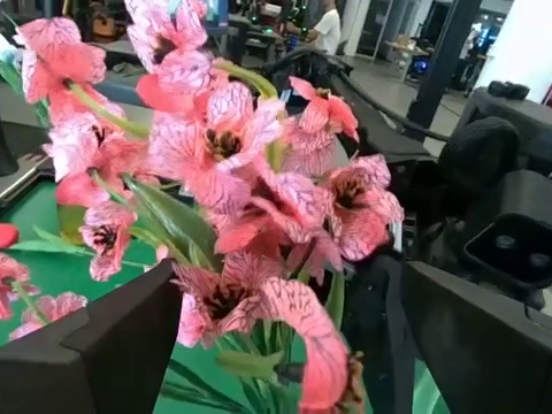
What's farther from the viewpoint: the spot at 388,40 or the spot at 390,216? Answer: the spot at 388,40
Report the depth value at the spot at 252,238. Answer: 95 millimeters
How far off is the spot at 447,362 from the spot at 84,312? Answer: 79 millimeters
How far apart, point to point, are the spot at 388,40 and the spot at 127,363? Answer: 5675 millimeters
